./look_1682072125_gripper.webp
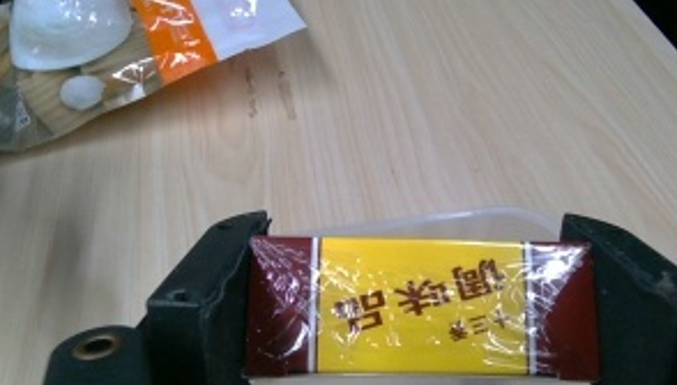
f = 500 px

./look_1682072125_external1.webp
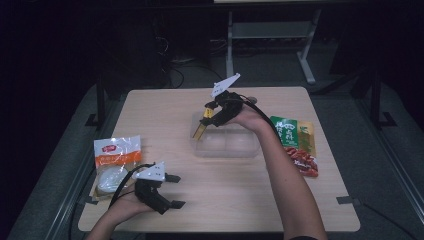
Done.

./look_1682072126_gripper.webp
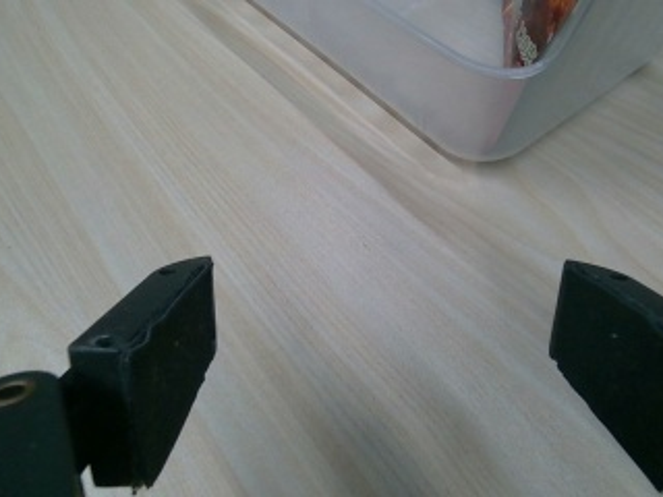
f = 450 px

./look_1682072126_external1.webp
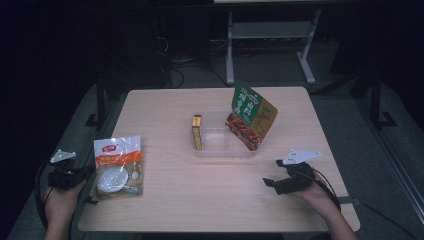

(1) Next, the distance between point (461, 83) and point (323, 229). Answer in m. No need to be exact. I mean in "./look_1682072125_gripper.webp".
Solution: 0.16
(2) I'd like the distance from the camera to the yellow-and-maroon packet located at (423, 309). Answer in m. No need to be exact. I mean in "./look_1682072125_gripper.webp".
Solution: 0.08
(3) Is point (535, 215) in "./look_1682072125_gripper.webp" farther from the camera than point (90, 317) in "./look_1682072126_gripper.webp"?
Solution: Yes
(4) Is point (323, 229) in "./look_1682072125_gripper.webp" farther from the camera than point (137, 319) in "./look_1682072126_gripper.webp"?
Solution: Yes
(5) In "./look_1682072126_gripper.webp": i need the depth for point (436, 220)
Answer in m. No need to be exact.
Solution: 0.17
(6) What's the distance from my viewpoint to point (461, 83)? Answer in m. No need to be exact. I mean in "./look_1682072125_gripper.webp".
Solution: 0.36
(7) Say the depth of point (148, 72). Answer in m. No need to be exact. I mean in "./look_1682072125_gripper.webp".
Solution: 0.32
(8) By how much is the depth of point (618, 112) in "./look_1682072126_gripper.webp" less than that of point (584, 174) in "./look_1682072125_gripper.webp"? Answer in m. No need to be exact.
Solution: 0.12
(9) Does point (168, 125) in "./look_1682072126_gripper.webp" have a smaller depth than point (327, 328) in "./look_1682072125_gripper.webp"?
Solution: No
